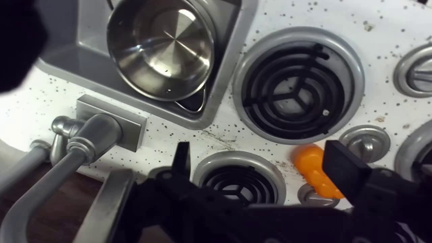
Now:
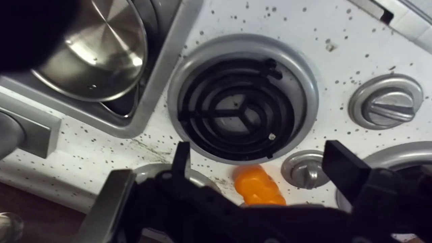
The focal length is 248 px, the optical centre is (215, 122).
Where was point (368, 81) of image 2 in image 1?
[408, 53]
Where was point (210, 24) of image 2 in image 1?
[263, 23]
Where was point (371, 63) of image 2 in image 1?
[408, 36]
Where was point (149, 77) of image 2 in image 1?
[216, 74]
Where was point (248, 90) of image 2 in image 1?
[300, 73]
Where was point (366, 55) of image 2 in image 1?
[402, 30]
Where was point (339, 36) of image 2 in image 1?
[374, 17]
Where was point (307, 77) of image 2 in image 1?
[351, 55]
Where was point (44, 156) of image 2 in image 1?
[135, 151]
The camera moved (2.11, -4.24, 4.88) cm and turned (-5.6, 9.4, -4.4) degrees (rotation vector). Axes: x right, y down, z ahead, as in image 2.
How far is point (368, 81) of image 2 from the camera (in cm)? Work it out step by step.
Same point in image 1: (408, 53)
Lens distortion: small
Corrected for the turn = (408, 53) rotated by (5.6, -9.4, 4.4) degrees = (359, 48)
Disparity in y = 48 - 81 = -33 px
Pixels from centre = 48 - 122 = -74 px
Depth = (focal length · move down - pixels from centre · move ahead) / disparity = (248 · (-4.24) - (-74) · 4.88) / (-33) = (-1051.52 - (-361.12)) / (-33) = -690.4 / (-33) = 20.9 cm
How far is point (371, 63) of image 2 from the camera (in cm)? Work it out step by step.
Same point in image 1: (408, 36)
Lens distortion: small
Corrected for the turn = (408, 36) rotated by (5.6, -9.4, 4.4) degrees = (361, 31)
Disparity in y = 31 - 63 = -32 px
Pixels from centre = 31 - 122 = -91 px
Depth = (focal length · move down - pixels from centre · move ahead) / disparity = (248 · (-4.24) - (-91) · 4.88) / (-32) = (-1051.52 - (-444.08)) / (-32) = -607.44 / (-32) = 19.0 cm
